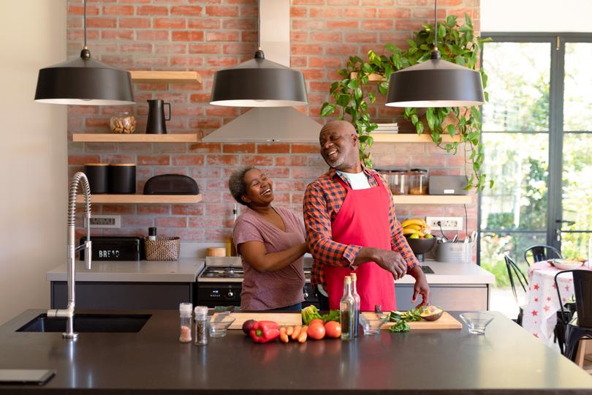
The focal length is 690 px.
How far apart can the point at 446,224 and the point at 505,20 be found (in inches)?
75.4

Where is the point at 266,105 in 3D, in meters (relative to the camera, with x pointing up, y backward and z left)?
(0.36, -2.75, 0.12)

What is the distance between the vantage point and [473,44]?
179 inches

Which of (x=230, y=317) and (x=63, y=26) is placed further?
(x=63, y=26)

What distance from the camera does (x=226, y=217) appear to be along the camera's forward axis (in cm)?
477

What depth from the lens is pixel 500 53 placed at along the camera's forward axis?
5727 mm

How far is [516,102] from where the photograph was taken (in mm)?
5762

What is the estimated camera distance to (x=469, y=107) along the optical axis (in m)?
4.55

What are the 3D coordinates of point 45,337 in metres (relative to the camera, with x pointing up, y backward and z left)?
(-0.52, -2.56, 0.92)

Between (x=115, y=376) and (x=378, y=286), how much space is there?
4.39 ft

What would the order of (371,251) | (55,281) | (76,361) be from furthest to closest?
1. (55,281)
2. (371,251)
3. (76,361)

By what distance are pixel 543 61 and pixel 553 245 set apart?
60.6 inches

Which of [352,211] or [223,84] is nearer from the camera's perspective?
[223,84]

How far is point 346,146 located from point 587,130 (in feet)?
11.8

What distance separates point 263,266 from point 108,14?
100 inches

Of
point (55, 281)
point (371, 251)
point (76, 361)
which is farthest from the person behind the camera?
point (55, 281)

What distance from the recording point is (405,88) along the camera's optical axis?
102 inches

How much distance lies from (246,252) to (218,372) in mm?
969

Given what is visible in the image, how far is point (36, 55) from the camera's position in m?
4.48

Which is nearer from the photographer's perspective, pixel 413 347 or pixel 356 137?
pixel 413 347

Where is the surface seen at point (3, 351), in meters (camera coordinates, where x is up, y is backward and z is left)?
(-0.53, -2.38, 1.00)

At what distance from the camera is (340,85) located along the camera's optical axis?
4.51 meters

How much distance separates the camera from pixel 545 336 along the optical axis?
4457mm
